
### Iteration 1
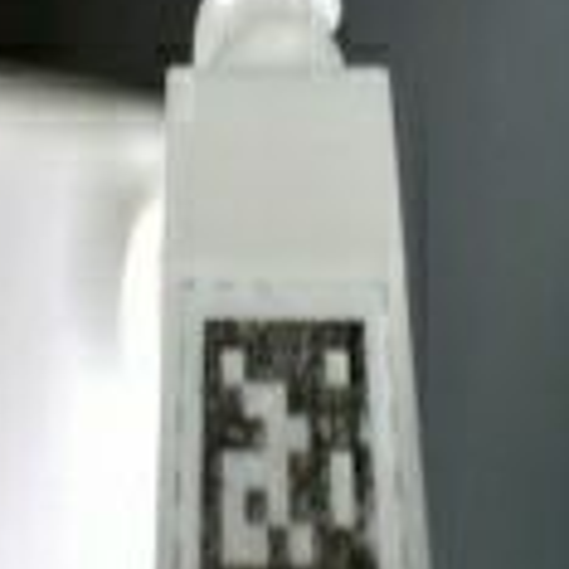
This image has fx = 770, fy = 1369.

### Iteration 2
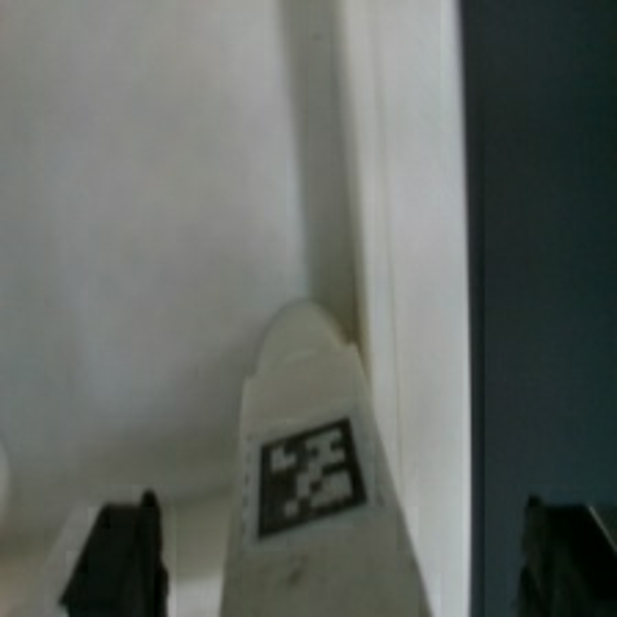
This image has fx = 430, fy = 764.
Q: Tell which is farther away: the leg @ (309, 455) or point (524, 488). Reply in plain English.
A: Point (524, 488) is the farther one.
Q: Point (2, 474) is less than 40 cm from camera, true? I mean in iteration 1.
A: yes
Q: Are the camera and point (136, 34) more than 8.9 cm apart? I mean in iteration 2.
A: yes
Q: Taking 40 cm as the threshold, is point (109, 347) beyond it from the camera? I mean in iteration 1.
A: no
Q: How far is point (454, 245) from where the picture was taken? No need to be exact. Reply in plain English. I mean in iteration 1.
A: Maybe 23 cm.
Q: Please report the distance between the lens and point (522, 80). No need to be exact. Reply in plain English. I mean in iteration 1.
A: The camera is 23 cm from point (522, 80).
